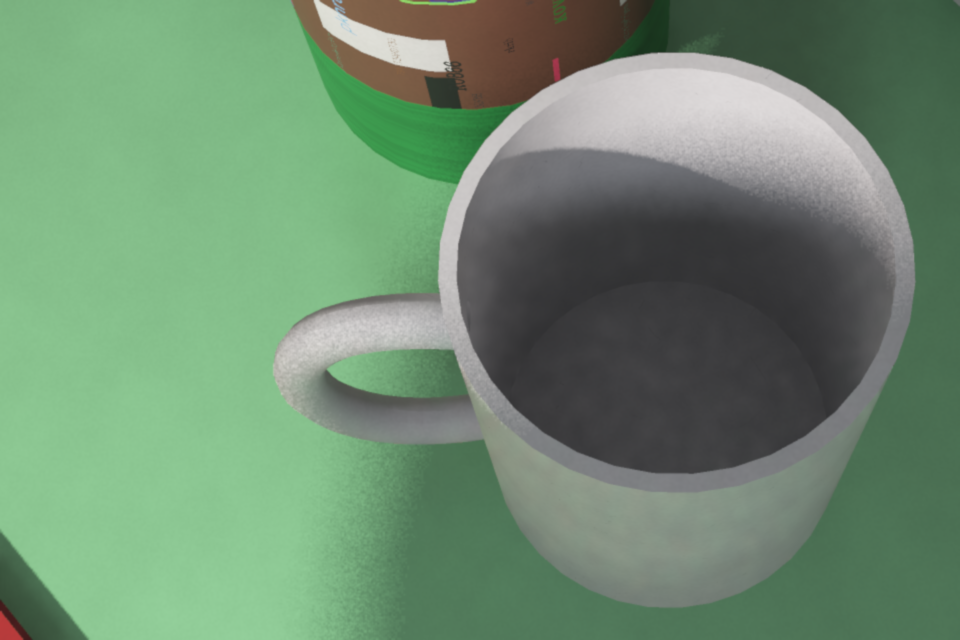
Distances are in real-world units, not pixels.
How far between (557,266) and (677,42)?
84 mm

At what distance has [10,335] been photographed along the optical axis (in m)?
0.382

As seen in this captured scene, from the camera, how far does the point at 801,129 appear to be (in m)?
0.276

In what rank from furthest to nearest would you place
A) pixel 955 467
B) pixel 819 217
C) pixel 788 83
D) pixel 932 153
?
pixel 932 153 > pixel 955 467 > pixel 819 217 > pixel 788 83

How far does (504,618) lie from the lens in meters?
0.348

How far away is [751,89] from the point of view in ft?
0.897

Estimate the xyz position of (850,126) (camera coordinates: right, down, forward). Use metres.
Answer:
(0.061, -0.032, 0.266)

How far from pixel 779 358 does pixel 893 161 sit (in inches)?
2.26

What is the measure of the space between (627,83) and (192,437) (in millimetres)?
146

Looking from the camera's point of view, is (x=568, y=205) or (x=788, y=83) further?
(x=568, y=205)

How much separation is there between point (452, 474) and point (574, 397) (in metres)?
0.032

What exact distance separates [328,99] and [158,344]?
7.3 cm

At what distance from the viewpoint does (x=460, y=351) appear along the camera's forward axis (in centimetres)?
25.9

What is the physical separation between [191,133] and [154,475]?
8.7cm

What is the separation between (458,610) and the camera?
350 millimetres

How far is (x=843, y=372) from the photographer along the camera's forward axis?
1.059 feet

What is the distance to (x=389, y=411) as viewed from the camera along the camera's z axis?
13.06 inches

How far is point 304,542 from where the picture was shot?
1.176 feet

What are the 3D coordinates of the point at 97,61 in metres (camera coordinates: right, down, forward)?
(-0.096, -0.065, 0.405)

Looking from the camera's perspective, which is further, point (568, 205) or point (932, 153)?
point (932, 153)

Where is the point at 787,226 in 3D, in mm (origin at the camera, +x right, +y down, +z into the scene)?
(60, -18, 313)

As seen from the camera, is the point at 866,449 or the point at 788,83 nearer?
the point at 788,83

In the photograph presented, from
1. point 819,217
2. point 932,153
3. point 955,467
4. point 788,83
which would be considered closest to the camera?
point 788,83
